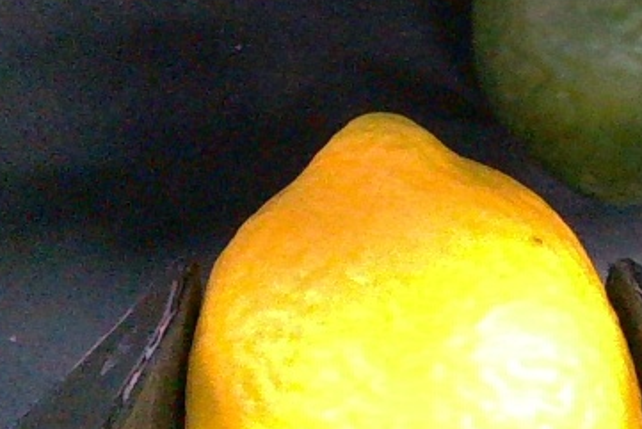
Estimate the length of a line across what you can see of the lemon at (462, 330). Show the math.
Physical size ≈ 5.2 cm
Endpoints: (196, 330), (619, 330)
Apparent size = 619 - 196 = 423 px
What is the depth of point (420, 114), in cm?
15.1
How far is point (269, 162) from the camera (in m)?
0.151
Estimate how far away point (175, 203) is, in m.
0.151
